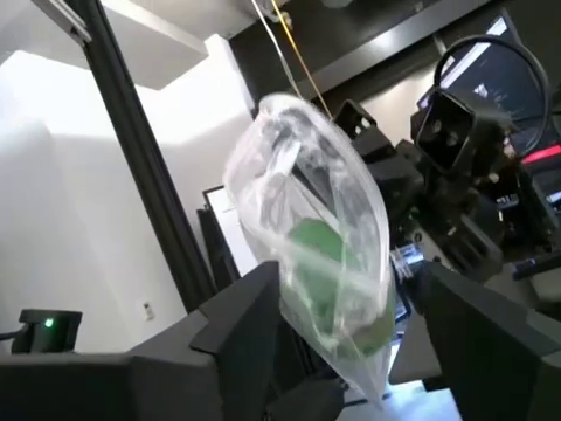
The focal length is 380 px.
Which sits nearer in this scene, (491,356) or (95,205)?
(491,356)

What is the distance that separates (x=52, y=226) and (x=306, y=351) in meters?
1.882

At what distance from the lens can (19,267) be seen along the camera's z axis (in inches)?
105.30

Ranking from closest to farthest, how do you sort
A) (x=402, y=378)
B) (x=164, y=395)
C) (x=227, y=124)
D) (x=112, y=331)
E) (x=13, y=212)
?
(x=164, y=395)
(x=402, y=378)
(x=112, y=331)
(x=13, y=212)
(x=227, y=124)

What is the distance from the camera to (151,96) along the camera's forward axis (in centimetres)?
350.5

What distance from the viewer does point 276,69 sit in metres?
3.223

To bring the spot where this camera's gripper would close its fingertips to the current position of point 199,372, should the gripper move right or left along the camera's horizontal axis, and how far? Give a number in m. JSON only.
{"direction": "left", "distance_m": 0.033}

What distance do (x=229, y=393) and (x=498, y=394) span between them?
1.91 inches

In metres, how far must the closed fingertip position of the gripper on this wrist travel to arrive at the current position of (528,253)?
0.274

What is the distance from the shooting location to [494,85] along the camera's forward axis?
2.524ft

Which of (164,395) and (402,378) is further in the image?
(402,378)

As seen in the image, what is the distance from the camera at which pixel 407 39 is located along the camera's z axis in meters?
2.686

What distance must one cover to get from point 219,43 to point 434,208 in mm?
3456

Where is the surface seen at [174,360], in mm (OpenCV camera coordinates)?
(-16, 22, 58)

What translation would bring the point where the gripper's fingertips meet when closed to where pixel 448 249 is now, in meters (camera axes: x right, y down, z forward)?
(0.075, 0.004, 0.101)

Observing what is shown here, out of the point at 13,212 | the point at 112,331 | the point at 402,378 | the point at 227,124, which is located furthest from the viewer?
the point at 227,124

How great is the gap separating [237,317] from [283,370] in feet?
9.124

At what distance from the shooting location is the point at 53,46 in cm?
267.8

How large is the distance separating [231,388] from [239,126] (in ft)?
10.748

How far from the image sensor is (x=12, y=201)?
105.37 inches

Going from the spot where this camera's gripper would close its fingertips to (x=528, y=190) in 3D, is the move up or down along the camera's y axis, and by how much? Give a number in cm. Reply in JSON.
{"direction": "up", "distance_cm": 3.6}

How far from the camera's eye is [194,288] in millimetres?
468

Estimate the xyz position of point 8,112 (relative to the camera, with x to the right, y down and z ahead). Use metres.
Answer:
(-1.772, -0.640, 2.648)

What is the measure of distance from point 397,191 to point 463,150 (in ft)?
0.172

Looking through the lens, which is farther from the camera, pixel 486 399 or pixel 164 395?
pixel 486 399

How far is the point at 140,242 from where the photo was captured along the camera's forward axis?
270.7 centimetres

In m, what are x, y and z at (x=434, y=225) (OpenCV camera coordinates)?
(0.094, 0.009, 0.223)
